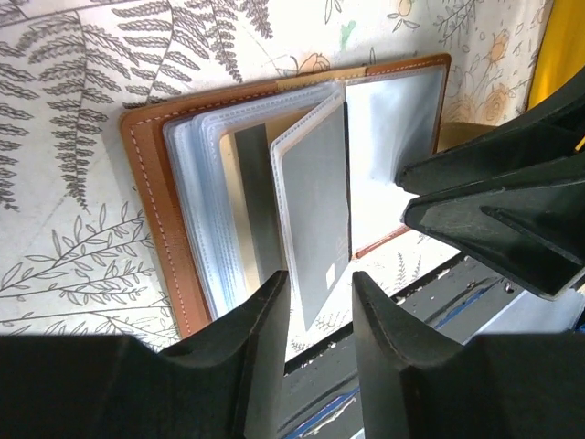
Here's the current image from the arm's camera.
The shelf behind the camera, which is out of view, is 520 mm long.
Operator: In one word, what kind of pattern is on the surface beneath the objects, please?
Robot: Botanical
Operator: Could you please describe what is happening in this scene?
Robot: An open brown card holder with clear plastic sleeves lies on a pale surface printed with ferns and flowers. Black gripper fingers reach in from the edges of the view, close to the sleeves. Something yellow is partly visible in the upper right corner.
Operator: Need the camera-distance difference: the spot at pixel <562, 212> minus the spot at pixel <176, 98>.
Robot: Roughly 0.028 meters.
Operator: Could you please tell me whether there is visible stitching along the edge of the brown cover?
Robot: Yes, a line of stitching runs along its edge.
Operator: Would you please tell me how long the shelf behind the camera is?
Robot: 520 mm
